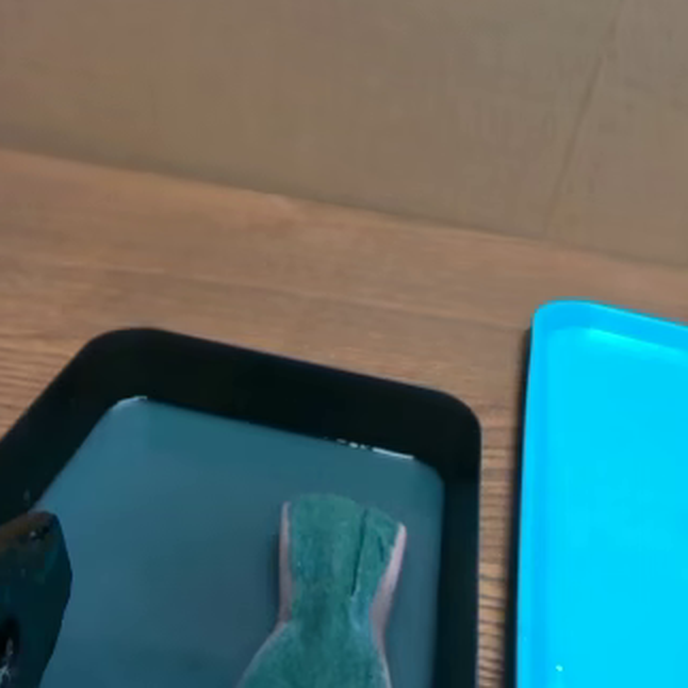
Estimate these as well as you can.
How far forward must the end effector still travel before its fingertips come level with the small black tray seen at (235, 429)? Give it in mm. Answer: 206
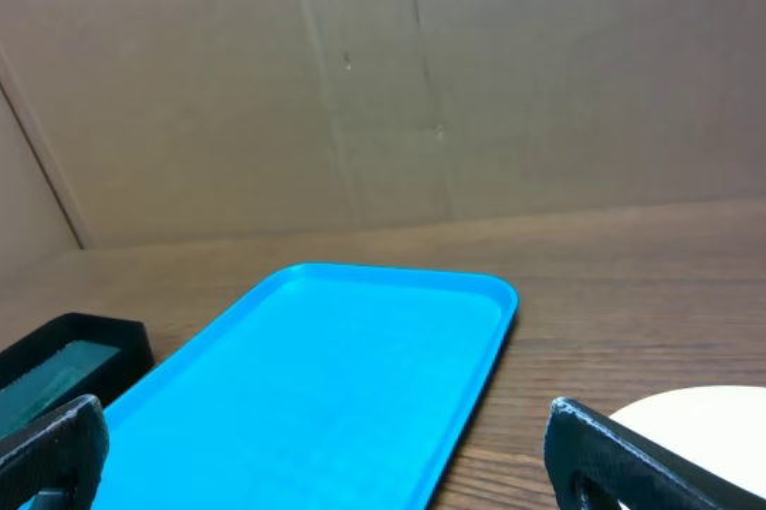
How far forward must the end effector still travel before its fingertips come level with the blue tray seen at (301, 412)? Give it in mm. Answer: 206
